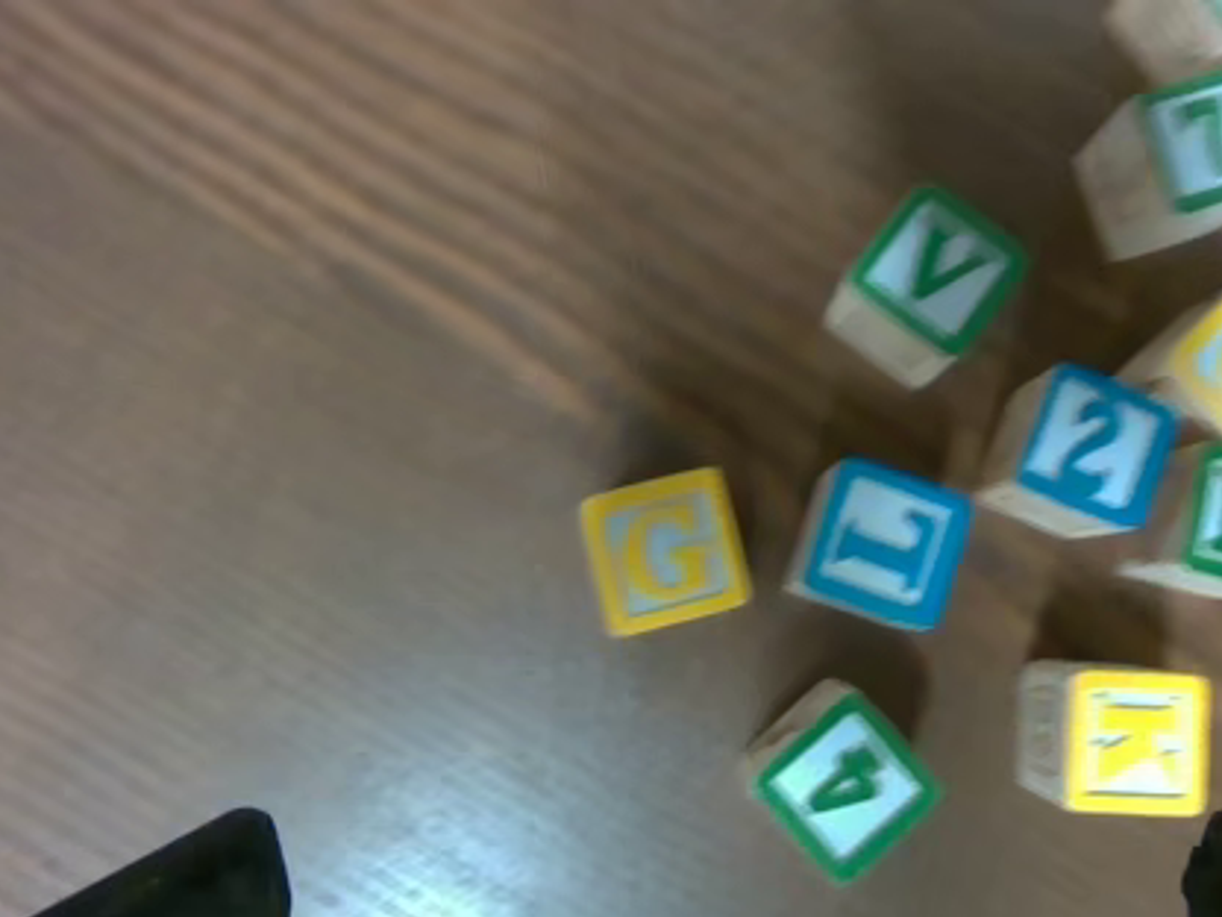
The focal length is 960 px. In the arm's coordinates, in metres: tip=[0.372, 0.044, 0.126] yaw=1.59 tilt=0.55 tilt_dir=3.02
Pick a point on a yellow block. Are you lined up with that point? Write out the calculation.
Yellow block: pixel (659, 533)
Where the gripper would land: (679, 722)
Gap right in the image ~ -0.006 m
Gap up in the image ~ 0.042 m
Image right, in the arm's axes = (cos(yaw), sin(yaw)) = (cos(1.59), sin(1.59)) = (-0.019, 1.000)
Image up, in the arm's axes = (-sin(yaw), cos(yaw)) = (-1.000, -0.019)
Move = gap right * image right + gap up * image up = -0.006 * (-0.019, 1.000) + 0.042 * (-1.000, -0.019) = (-0.042, -0.007) m
Goal = tip + move = (0.372, 0.044) + (-0.042, -0.007) = (0.330, 0.037) m
Length of the move = sqrt((-0.042)**2 + (-0.007)**2) = 0.043 m
Lined up (within 0.02 m)? 0.043 >= 0.02, so no
